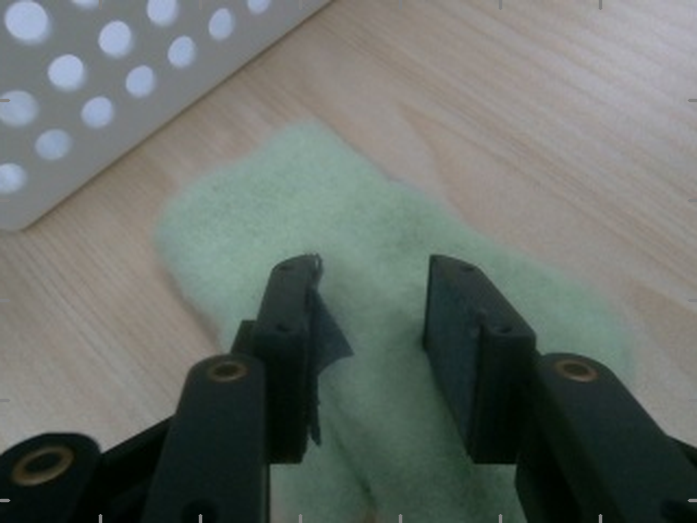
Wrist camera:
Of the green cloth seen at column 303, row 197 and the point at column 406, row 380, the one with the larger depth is the green cloth seen at column 303, row 197.
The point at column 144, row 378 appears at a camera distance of 0.125 m.
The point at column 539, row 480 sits 0.067 m from the camera.
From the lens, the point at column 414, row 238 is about 0.137 m away.
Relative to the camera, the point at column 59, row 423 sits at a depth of 0.121 m.
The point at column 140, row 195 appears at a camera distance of 0.145 m.
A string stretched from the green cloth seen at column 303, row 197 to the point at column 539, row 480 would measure 0.100 m.
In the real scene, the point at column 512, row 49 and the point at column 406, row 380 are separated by 0.122 m, point to point.
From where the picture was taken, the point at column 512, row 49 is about 0.161 m away.
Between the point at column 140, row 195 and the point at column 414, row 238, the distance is 0.085 m.
